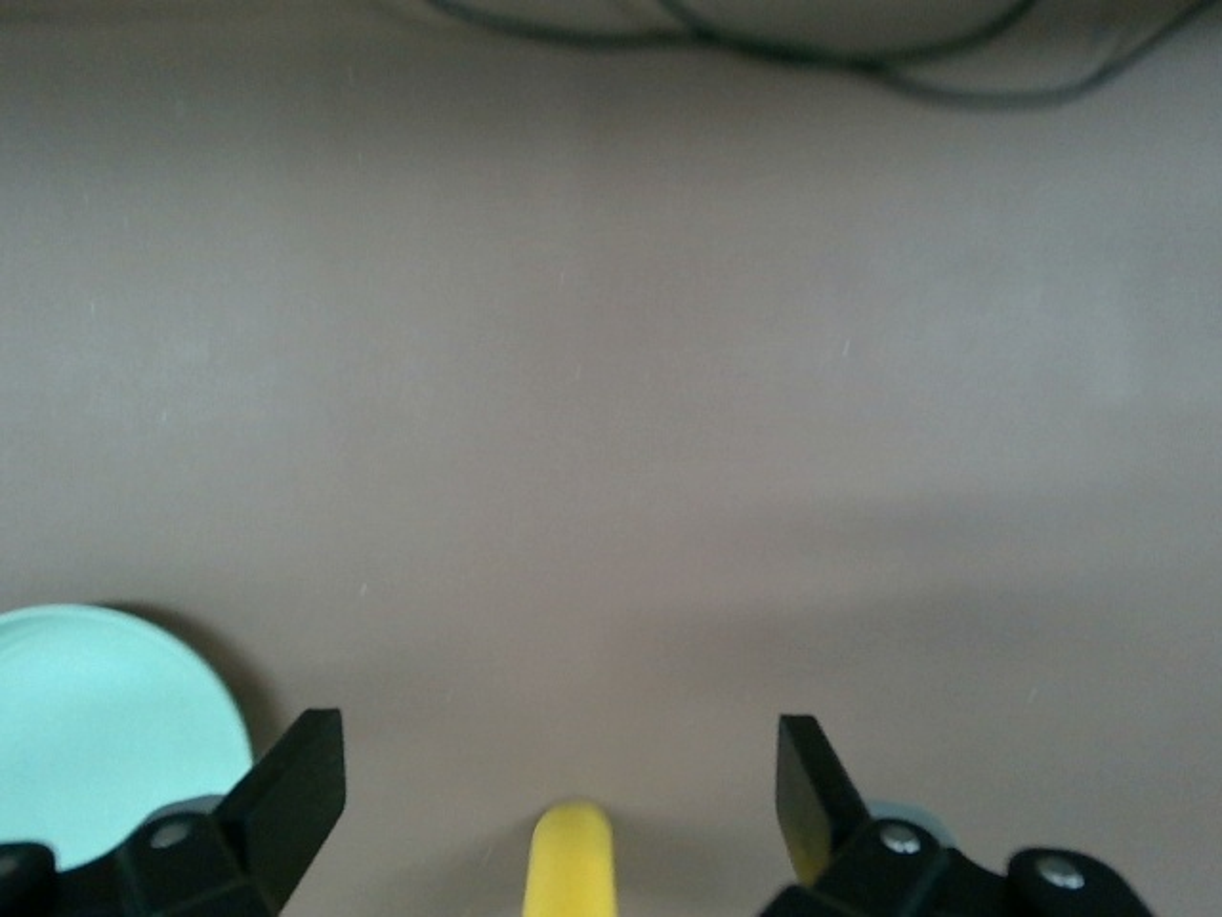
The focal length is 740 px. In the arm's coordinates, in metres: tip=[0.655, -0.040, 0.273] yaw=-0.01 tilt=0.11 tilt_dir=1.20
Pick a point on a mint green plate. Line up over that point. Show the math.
Mint green plate: pixel (121, 726)
Where the gripper would land: (575, 557)
Error right in the picture ~ -0.264 m
Error up in the picture ~ -0.093 m
Picture right, in the arm's axes = (cos(yaw), sin(yaw)) = (cos(-0.01), sin(-0.01)) = (1.000, -0.010)
Picture up, in the arm's axes = (-sin(yaw), cos(yaw)) = (0.010, 1.000)
Move = error right * picture right + error up * picture up = -0.264 * (1.000, -0.010) + (-0.093) * (0.010, 1.000) = (-0.265, -0.090) m
Goal = tip + move = (0.655, -0.040) + (-0.265, -0.090) = (0.390, -0.130) m
Distance to move = sqrt((-0.265)**2 + (-0.090)**2) = 0.280 m
Lined up before the move (within 0.02 m)? 0.280 >= 0.02, so no
